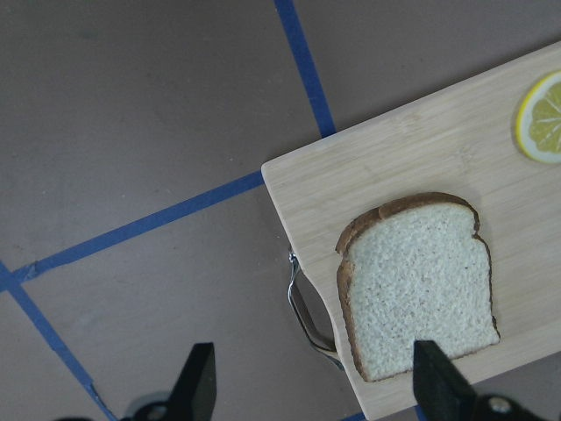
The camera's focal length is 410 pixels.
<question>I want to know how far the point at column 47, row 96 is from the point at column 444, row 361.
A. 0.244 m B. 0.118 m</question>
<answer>A</answer>
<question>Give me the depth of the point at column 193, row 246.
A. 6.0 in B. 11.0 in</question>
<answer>B</answer>
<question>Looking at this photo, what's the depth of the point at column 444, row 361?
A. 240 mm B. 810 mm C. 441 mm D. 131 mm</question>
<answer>D</answer>
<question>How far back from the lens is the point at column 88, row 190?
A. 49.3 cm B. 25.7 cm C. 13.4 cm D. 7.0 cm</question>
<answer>B</answer>
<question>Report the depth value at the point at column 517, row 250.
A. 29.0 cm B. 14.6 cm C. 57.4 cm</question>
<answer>A</answer>
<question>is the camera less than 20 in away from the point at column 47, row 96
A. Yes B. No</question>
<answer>A</answer>
